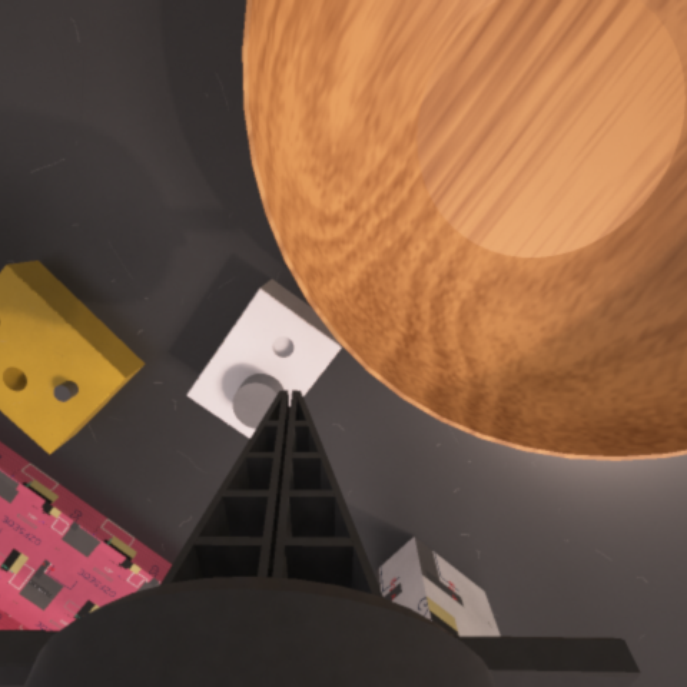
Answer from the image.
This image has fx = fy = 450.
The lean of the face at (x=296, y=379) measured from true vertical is 90 degrees.
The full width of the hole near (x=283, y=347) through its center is 1 centimetre.
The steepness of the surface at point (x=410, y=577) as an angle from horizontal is 90 degrees.
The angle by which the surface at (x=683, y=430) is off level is 83 degrees.
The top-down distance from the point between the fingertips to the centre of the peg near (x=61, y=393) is 14 centimetres.
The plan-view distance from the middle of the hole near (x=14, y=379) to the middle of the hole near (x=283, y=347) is 15 centimetres.
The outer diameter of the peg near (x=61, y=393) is 1 centimetre.
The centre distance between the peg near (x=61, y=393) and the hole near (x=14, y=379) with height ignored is 3 centimetres.
